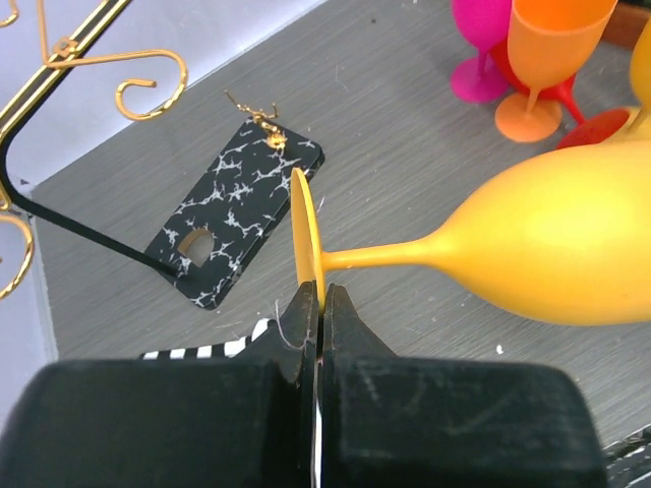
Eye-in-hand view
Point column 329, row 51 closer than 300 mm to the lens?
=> No
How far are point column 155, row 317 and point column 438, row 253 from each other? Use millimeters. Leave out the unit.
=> 469
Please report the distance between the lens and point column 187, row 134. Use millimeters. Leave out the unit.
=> 628
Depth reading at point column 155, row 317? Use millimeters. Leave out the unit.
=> 529
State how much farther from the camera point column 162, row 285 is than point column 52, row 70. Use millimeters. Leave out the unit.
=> 243
